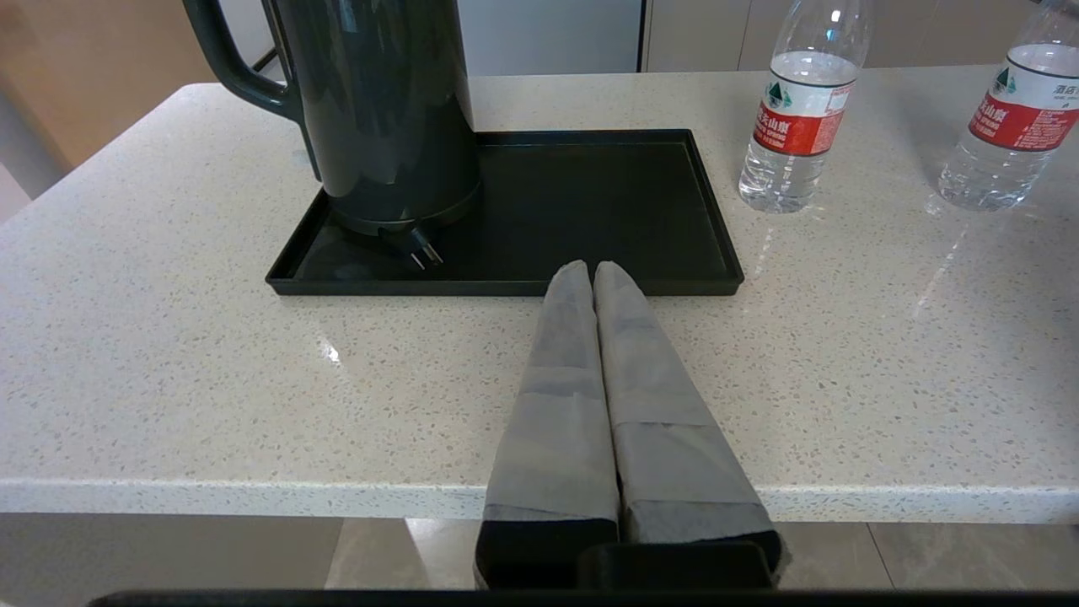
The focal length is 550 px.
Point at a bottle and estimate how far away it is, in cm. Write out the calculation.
Location: (822, 45)
Edges: (766, 87), (841, 115)
Size in the image = √((841 - 766)² + (115 - 87)²) = 80 px
Real size ≈ 6.0 cm
Distance = focal length · real size / size in the image = 550 · 6.0 / 80 = 41.2 cm
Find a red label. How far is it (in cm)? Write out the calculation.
Location: (1017, 127)
Edges: (1019, 149), (1026, 106)
Size in the image = √((1026 - 1019)² + (149 - 106)²) = 44 px
Real size ≈ 3.2 cm
Distance = focal length · real size / size in the image = 550 · 3.2 / 44 = 40.0 cm
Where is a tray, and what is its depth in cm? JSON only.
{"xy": [597, 195], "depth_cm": 49.8}
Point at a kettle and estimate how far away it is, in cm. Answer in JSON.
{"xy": [373, 94], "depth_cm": 38.3}
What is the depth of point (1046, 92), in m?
0.392
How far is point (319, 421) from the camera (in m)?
0.333
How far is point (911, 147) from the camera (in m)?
0.550
